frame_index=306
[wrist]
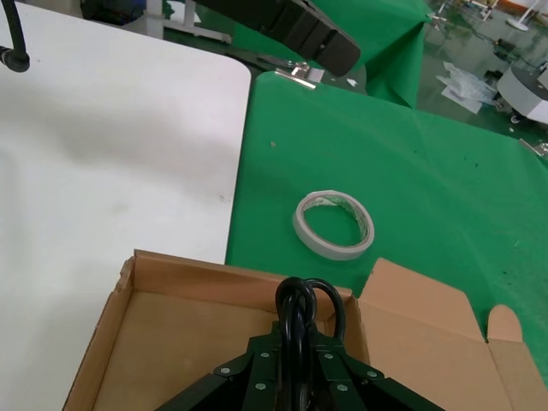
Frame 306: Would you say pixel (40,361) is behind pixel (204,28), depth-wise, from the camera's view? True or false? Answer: False.
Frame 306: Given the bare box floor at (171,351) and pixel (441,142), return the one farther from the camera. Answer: Pixel (441,142).
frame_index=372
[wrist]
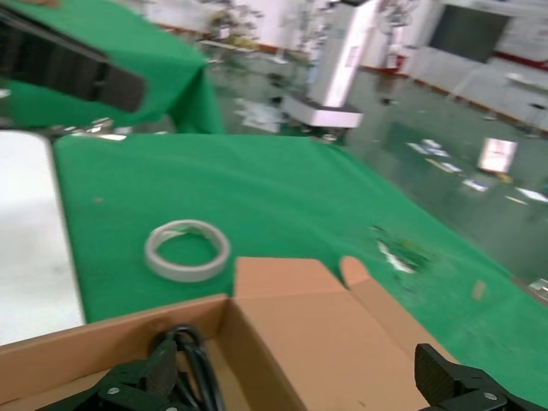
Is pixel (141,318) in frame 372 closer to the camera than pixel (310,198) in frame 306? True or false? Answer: True.
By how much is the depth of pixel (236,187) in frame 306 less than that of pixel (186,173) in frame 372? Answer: 15.3 centimeters.
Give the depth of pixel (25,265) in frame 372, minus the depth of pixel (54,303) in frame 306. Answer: 6.1 centimeters.
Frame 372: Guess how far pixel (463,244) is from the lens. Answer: 58.3 centimeters.
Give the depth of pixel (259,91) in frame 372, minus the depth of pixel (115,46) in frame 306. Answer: 344.9 centimeters.
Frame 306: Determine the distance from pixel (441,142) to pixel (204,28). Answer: 195.8 centimeters.
